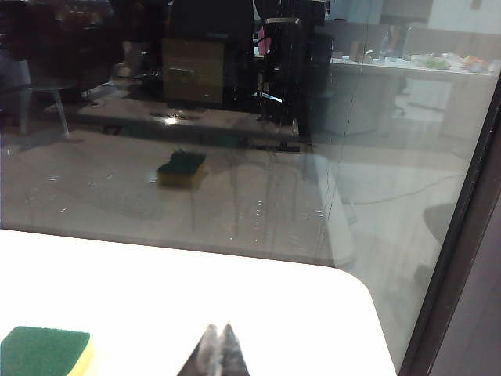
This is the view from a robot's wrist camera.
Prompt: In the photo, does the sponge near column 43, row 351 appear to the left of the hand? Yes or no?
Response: yes

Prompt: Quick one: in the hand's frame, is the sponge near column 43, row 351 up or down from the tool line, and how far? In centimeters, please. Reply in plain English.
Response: 18.6 cm down.

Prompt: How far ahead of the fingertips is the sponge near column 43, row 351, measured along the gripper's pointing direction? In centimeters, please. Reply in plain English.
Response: 11.3 cm forward.

